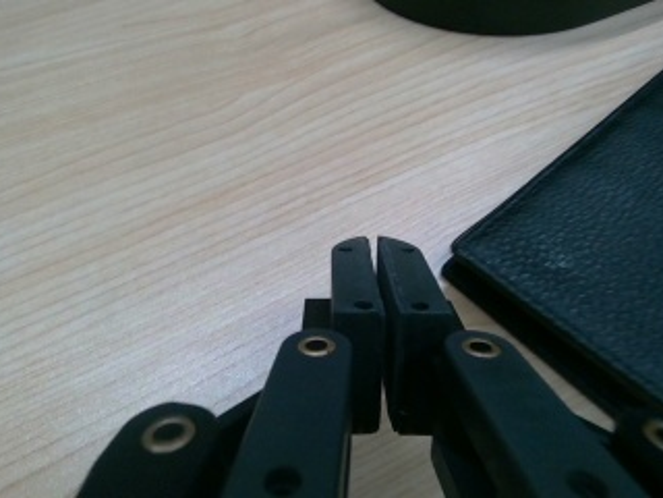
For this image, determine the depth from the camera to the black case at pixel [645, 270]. ~12.6 cm
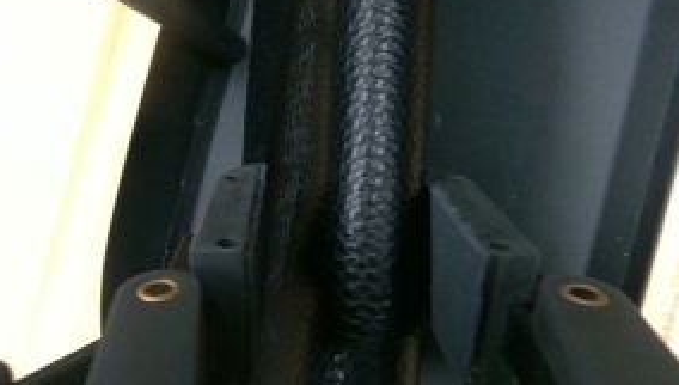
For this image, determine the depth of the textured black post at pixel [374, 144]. ~9.8 cm
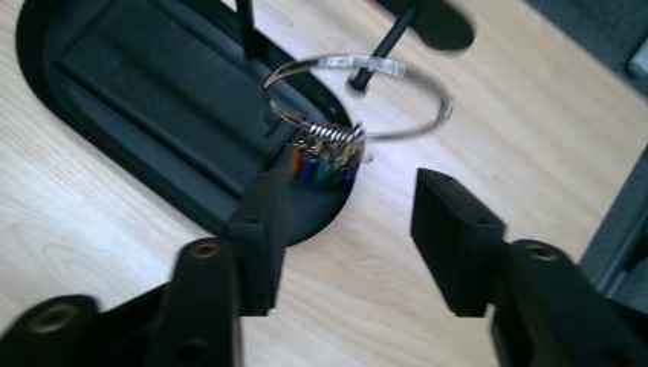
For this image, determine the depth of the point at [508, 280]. ~6.9 cm
